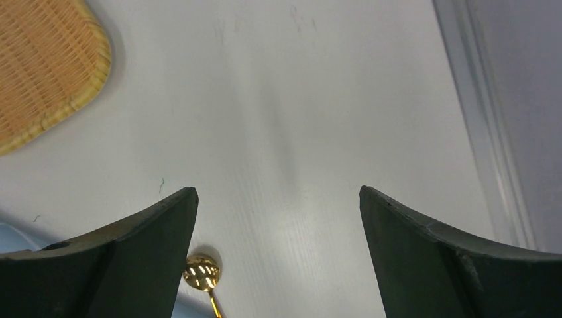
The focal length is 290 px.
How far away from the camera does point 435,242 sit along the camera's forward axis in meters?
0.08

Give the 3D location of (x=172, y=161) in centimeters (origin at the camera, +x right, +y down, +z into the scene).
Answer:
(-11.9, 0.1, 31.9)

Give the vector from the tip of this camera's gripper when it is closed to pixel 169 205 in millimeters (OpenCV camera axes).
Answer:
(-42, 1, -36)

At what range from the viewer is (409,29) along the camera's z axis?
344 millimetres

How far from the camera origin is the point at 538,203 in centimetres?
36.7

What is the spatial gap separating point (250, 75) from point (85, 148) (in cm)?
20.0

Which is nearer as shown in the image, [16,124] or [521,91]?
[16,124]

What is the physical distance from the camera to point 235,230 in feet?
1.05

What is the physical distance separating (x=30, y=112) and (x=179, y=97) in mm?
152

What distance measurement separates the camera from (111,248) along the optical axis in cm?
7.5

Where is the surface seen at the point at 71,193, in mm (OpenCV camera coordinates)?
(-227, 37, 310)

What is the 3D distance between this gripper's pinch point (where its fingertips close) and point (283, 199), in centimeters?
17.9

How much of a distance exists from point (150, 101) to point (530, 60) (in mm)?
447

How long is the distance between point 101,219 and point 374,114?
0.33 metres

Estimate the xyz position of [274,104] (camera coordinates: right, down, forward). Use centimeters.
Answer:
(-0.6, -6.4, 32.9)

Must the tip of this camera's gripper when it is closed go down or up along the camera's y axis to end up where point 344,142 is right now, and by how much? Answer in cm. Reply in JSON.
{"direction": "up", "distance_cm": 3.7}

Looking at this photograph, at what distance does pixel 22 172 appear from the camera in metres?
0.31

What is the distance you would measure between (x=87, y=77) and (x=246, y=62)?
168 millimetres

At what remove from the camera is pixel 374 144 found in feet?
1.10

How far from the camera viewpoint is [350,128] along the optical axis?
13.17 inches

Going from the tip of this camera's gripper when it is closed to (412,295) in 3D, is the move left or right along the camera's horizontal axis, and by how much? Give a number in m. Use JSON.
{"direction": "right", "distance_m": 0.044}

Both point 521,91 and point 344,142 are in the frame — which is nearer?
point 344,142

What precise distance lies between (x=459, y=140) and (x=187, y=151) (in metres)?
0.32

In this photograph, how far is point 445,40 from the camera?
0.35 metres
